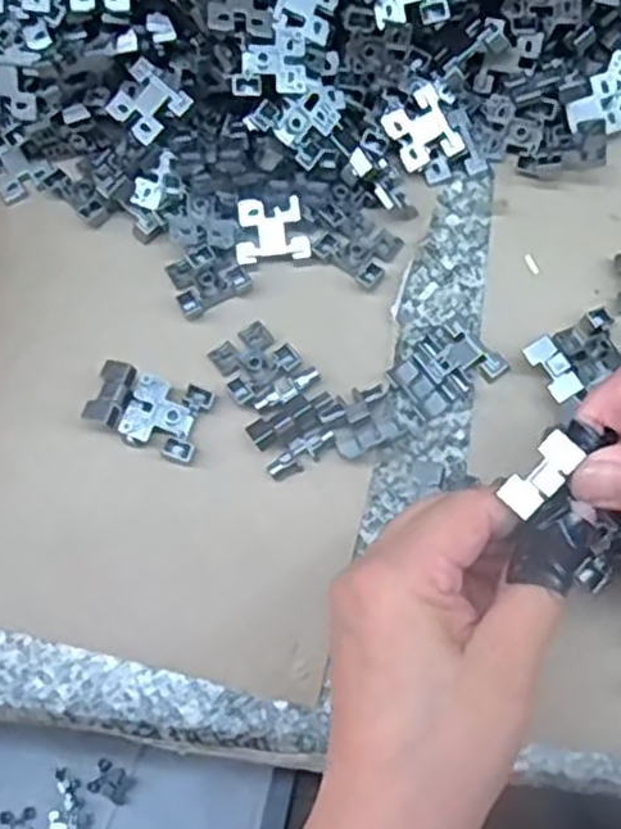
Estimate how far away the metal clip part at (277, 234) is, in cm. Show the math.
Opposite edges: (235, 247), (311, 247)
Actual span ~ 3.4 cm
Span in pixels = 311 - 235 = 76 px
Focal length ~ 850 px
Depth = focal length * actual span / span in pixels = 850 * 3.4 / 76 = 38.0 cm
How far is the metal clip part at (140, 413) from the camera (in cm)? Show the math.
Opposite edges: (83, 410), (196, 450)
Actual span ~ 4.9 cm
Span in pixels = sqrt((196 - 83)**2 + (450 - 410)**2) = 120 px
Depth = focal length * actual span / span in pixels = 850 * 4.9 / 120 = 34.7 cm
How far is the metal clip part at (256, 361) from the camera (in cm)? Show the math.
Opposite edges: (239, 331), (287, 402)
Actual span ~ 3.6 cm
Span in pixels = sqrt((287 - 239)**2 + (402 - 331)**2) = 86 px
Depth = focal length * actual span / span in pixels = 850 * 3.6 / 86 = 35.6 cm
